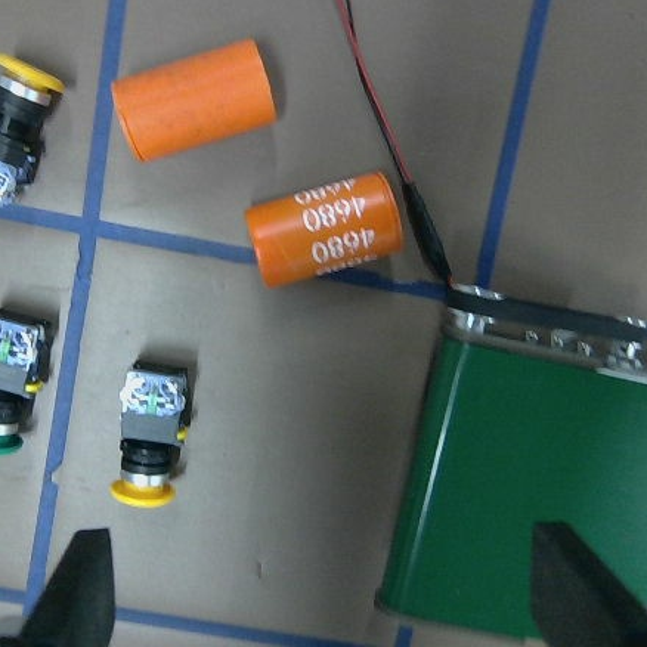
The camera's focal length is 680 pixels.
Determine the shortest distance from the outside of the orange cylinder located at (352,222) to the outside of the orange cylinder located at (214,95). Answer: 3.9 centimetres
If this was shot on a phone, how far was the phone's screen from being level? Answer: 12°
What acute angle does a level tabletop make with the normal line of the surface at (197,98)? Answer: 90°
